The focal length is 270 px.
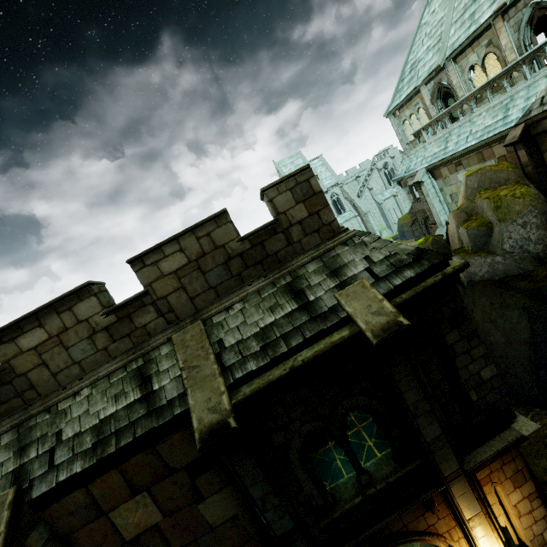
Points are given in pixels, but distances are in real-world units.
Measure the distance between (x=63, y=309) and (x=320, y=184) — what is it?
47977mm

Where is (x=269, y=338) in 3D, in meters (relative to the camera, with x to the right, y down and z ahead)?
(-0.09, 1.43, 6.05)

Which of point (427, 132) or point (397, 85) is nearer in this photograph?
point (427, 132)

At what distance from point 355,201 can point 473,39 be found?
31.0 m

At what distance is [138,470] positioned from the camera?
5.60 metres

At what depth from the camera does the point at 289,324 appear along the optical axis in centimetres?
612

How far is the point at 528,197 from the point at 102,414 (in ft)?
54.6

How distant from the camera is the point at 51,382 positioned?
652 cm

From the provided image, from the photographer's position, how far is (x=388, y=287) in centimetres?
600

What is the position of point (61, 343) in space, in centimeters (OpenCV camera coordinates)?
(-502, 165, 649)

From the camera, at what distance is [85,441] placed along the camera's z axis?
5773 mm

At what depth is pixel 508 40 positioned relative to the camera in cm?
1438

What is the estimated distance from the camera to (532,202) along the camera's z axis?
37.0ft

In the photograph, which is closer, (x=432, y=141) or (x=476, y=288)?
(x=476, y=288)

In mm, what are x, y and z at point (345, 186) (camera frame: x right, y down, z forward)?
(12733, -15294, 48219)

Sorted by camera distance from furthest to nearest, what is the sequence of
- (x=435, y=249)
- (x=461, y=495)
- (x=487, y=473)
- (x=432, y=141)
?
(x=432, y=141)
(x=435, y=249)
(x=487, y=473)
(x=461, y=495)

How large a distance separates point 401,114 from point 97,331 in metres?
27.4

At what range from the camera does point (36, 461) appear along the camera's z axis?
229 inches

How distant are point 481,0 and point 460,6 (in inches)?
84.6

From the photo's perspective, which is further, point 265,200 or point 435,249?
point 435,249

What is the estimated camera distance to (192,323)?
21.6 ft

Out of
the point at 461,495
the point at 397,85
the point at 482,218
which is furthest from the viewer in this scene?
the point at 397,85

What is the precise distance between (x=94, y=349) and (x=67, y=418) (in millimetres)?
1505
